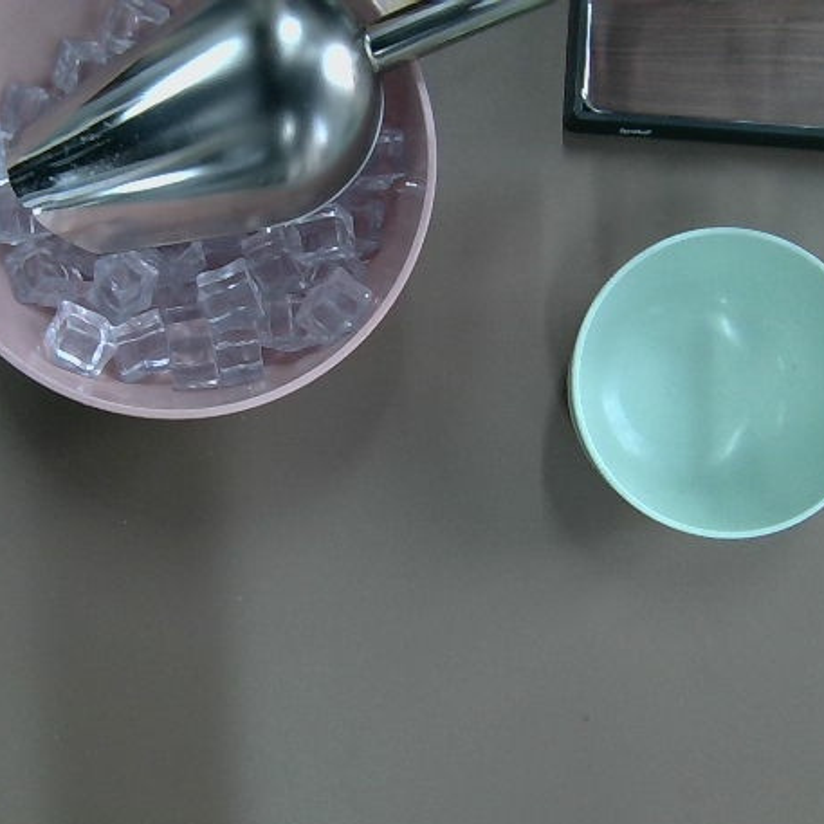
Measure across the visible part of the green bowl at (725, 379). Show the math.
Actual size ≈ 13.5 cm
Edge pixels: (724, 228), (724, 538)
Size in the image = 538 − 228 = 310 px
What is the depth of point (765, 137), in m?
0.413
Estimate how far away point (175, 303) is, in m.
0.354
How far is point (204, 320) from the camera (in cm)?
35.6
